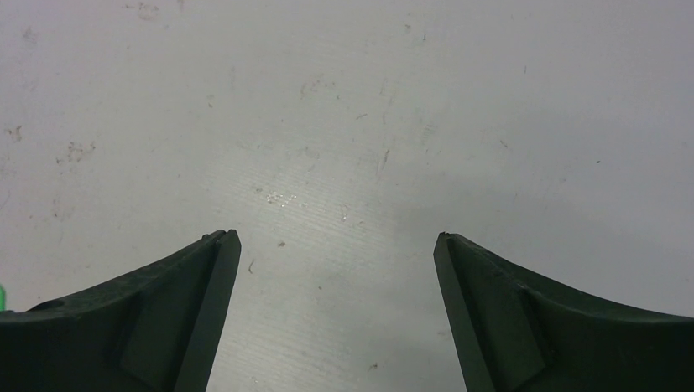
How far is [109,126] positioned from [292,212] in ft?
0.597

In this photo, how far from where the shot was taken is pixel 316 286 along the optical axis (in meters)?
0.263

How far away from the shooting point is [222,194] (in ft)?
0.933

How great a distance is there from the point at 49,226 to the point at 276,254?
0.198 meters

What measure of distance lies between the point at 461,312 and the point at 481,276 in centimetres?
2.3

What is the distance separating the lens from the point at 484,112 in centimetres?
27.3

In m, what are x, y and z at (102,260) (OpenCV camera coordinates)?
(-0.195, 0.052, 0.286)

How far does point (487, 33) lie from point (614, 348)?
0.285 metres

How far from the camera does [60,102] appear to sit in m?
0.320

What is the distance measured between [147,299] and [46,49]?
383 mm

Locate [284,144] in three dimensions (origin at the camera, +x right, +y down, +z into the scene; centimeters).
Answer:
(-5.0, -4.1, 28.7)

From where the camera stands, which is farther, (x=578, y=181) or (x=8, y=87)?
(x=8, y=87)

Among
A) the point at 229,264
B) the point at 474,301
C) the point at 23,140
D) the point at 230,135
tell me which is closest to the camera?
the point at 474,301

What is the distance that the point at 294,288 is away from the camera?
0.868 ft

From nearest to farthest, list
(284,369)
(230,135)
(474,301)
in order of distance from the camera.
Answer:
(474,301)
(284,369)
(230,135)

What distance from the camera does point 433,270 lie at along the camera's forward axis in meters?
0.256

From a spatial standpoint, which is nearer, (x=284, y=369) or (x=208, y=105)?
(x=284, y=369)

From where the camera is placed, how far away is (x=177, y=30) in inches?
12.59

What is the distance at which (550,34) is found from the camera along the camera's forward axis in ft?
0.913

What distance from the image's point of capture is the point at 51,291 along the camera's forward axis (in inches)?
11.28

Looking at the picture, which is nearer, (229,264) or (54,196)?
(229,264)

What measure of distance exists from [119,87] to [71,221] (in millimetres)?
122

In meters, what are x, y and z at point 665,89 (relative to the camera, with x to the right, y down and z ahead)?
(0.229, -0.077, 0.261)
